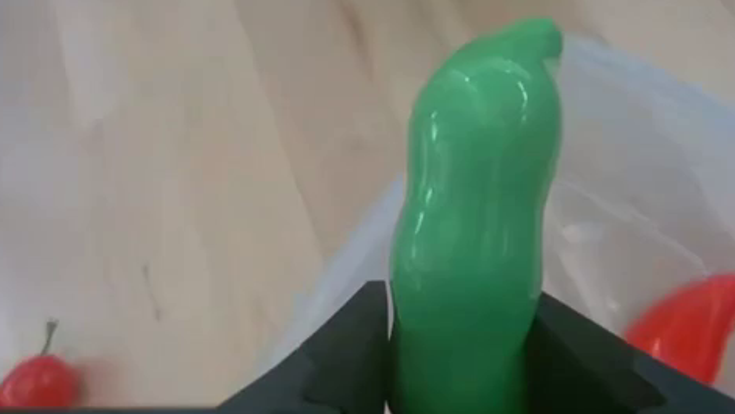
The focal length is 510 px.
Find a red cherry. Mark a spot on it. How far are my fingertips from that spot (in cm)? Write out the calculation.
Where the fingertips would meet: pixel (449, 322), depth ≈ 10.9 cm
Red cherry: pixel (39, 386), depth ≈ 19.1 cm
Forward = object depth − fingertip depth = 19.1 − 10.9 = 8.2 cm
Right of the fingertips ≈ -14.8 cm
Down from the fingertips ≈ 3.9 cm
Total distance = √(forward² + right² + down²) = √(8.2² + (-14.8)² + 3.9²) = 17.4 cm
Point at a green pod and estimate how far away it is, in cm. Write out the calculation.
Position in the image: (487, 111)
Edges: (392, 245), (541, 260)
Size in the image = √((541 − 392)² + (260 − 245)²) = 150 px
Physical size ≈ 2.6 cm
Depth = focal length × physical size / size in the image = 510 × 2.6 / 150 = 8.8 cm
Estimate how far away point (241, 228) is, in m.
0.219
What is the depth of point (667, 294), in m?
0.182
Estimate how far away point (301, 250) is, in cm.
21.1
